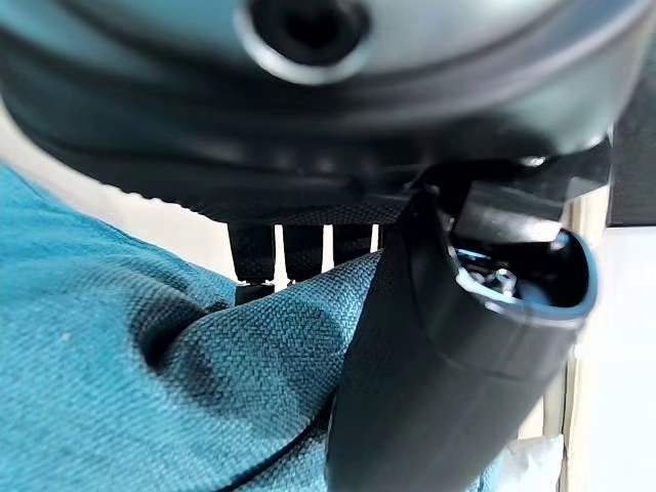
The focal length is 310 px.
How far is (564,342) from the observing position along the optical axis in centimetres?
6.8

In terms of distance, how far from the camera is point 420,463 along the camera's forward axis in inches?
3.20

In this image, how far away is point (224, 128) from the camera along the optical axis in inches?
2.46

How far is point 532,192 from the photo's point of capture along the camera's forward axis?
2.72 inches

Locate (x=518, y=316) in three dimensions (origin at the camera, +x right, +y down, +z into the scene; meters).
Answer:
(0.035, 0.011, 0.061)

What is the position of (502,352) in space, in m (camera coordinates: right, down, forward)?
(0.034, 0.020, 0.065)

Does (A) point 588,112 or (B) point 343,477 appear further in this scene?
(B) point 343,477

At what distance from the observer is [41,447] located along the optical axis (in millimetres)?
67

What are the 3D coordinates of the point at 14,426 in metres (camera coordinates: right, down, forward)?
(-0.072, 0.037, 0.067)

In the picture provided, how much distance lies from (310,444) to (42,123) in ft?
0.315

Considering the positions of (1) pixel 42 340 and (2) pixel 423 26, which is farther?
(1) pixel 42 340

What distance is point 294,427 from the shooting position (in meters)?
0.079

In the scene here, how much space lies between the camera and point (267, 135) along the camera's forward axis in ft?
0.209

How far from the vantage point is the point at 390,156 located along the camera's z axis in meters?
0.069

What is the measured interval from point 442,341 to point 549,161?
0.154 feet

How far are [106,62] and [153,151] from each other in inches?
0.70

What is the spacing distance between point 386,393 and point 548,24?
8.0 centimetres

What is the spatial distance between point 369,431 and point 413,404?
1.6 centimetres

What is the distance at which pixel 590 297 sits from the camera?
0.070 m

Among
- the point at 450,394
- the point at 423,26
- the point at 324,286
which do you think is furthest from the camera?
the point at 324,286

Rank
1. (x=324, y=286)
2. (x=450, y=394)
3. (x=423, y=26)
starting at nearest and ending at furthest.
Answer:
1. (x=423, y=26)
2. (x=450, y=394)
3. (x=324, y=286)

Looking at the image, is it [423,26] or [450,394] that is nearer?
[423,26]

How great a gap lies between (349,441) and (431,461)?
0.071ft
